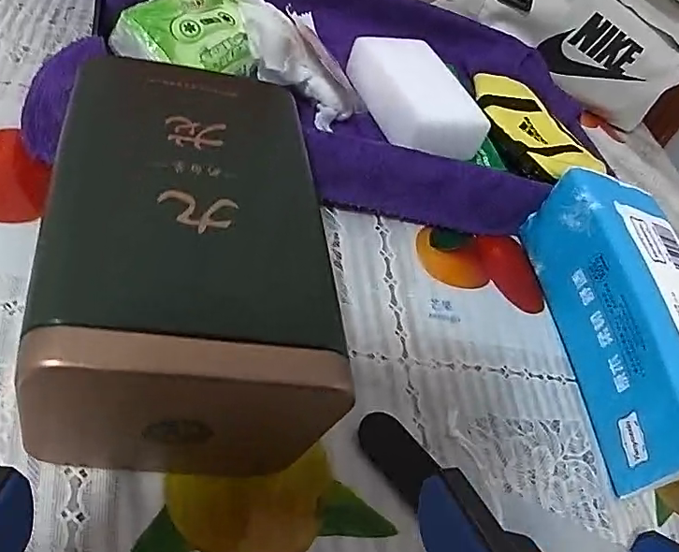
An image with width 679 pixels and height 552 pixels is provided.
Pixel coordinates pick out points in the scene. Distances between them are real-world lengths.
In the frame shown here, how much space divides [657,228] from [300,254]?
0.234 m

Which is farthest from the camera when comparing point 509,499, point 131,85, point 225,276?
point 509,499

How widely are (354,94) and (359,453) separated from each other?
198 mm

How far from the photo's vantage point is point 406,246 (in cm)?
27.0

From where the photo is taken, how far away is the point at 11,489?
0.091 m

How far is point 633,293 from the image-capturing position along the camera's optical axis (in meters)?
0.241

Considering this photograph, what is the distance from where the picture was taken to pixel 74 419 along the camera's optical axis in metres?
0.123

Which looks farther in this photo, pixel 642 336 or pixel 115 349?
pixel 642 336

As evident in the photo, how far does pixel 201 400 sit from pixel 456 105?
23.4 cm

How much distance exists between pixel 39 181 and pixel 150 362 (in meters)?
0.131

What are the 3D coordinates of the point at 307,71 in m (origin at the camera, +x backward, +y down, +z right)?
(-0.278, -0.103, -0.013)

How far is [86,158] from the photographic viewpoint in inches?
5.56

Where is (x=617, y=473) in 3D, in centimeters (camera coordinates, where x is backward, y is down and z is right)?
(-23.7, 8.8, 13.5)

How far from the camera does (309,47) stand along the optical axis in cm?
27.8

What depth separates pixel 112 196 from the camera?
0.136 m

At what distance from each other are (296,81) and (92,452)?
8.16 inches

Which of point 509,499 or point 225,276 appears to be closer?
point 225,276

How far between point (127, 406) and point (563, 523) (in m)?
0.187

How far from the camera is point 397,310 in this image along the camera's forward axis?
9.65 inches

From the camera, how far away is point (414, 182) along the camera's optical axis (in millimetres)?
260

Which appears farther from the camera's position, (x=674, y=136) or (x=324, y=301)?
(x=674, y=136)

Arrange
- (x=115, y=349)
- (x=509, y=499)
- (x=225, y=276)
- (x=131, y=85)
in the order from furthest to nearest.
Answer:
(x=509, y=499) → (x=131, y=85) → (x=225, y=276) → (x=115, y=349)

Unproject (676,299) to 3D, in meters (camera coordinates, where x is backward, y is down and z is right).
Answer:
(-0.249, 0.008, 0.168)
